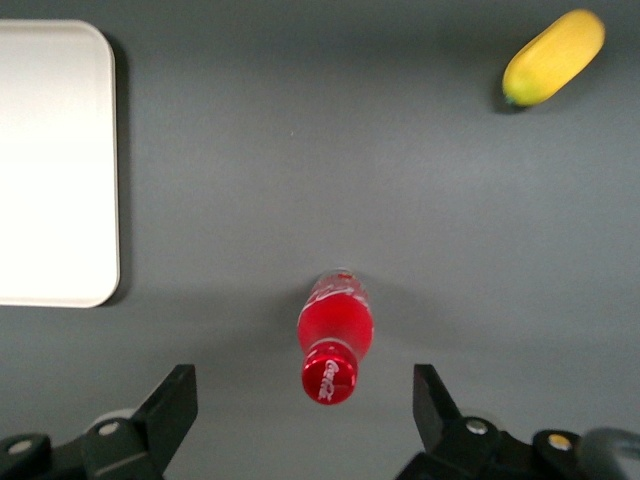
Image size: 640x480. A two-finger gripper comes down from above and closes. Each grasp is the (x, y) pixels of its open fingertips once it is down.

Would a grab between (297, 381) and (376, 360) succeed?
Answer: Yes

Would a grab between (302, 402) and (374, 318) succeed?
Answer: Yes

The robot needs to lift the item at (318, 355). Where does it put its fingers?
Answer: [[288, 343], [377, 346]]

